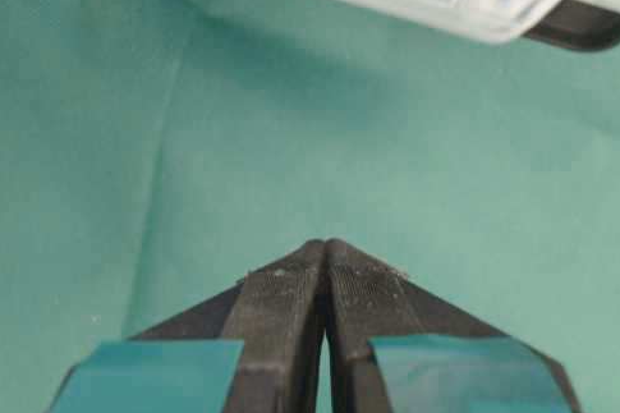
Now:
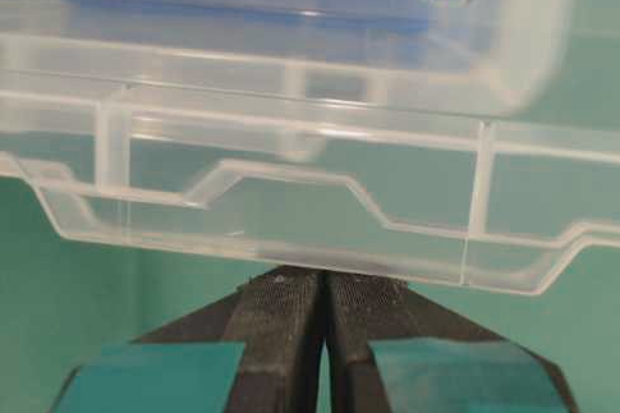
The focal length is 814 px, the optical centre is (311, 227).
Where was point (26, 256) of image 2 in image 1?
[16, 128]
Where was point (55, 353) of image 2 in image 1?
[29, 254]
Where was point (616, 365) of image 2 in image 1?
out of view
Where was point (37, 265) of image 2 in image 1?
[28, 142]
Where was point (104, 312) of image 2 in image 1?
[99, 214]
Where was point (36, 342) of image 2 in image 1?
[8, 236]
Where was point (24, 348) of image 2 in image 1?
out of view
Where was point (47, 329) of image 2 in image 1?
[26, 223]
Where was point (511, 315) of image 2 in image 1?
[588, 301]
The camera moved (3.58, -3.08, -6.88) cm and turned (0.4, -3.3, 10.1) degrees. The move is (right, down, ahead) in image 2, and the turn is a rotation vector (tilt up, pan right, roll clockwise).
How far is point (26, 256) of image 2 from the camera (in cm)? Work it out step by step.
Match in image 1: (16, 128)
Lens distortion: small
With the camera's turn undone = (16, 128) rotated by (-0.4, 3.3, -10.1) degrees = (56, 184)
Shift in y = 184 - 256 = -72 px
Pixels from centre = 184 - 227 = -43 px
Depth = (focal length × move down - pixels from centre × move ahead) / shift = (814 × (-3.08) - (-43) × (-6.88)) / (-72) = (-2507.12 - 295.84) / (-72) = -2802.96 / (-72) = 38.9 cm
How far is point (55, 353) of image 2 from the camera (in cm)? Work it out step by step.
Match in image 1: (29, 254)
Lens distortion: small
With the camera's turn undone = (29, 254) rotated by (-0.4, 3.3, -10.1) degrees = (90, 303)
Shift in y = 303 - 353 = -50 px
Pixels from centre = 303 - 227 = 76 px
Depth = (focal length × move down - pixels from centre × move ahead) / shift = (814 × (-3.08) - 76 × (-6.88)) / (-50) = (-2507.12 - (-522.88)) / (-50) = -1984.24 / (-50) = 39.7 cm
